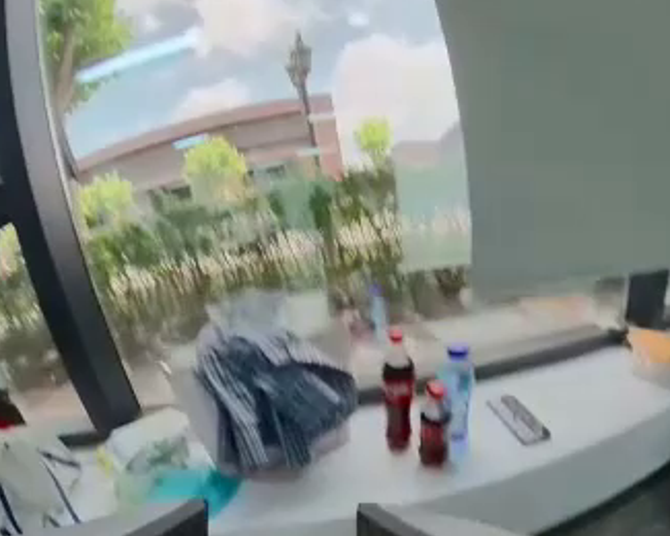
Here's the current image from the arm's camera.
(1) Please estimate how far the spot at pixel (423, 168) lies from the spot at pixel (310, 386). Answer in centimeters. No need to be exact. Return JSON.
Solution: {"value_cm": 50}
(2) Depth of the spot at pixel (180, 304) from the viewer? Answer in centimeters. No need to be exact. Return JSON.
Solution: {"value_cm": 67}
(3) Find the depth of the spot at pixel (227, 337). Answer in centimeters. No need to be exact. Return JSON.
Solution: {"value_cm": 52}
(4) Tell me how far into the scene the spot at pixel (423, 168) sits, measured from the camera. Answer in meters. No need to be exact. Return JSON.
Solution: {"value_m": 0.68}
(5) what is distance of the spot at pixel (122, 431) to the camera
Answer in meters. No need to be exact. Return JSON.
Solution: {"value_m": 0.48}
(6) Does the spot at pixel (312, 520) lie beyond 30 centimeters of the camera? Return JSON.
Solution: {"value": true}
